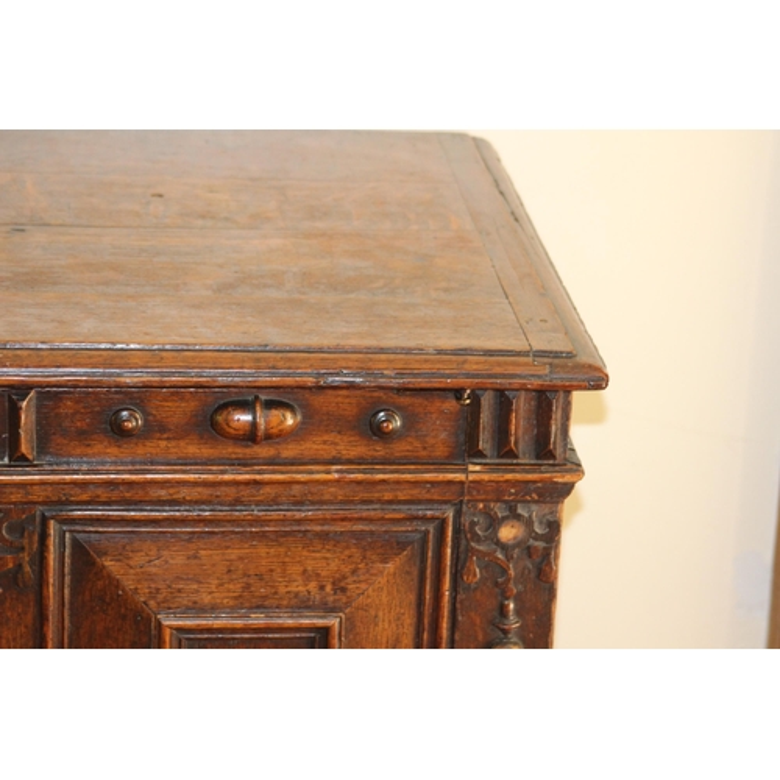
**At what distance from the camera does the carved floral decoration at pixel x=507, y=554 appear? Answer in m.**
1.7 m

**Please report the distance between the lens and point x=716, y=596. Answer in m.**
2.5 m

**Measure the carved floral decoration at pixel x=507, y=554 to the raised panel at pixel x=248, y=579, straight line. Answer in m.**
0.2 m

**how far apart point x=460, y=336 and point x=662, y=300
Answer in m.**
0.7 m

